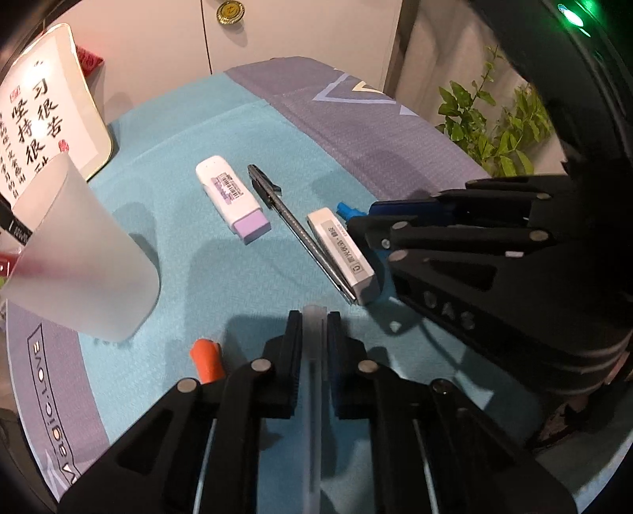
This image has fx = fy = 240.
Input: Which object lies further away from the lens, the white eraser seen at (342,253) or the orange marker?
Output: the white eraser
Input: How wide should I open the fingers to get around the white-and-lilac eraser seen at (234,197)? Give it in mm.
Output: 24 millimetres
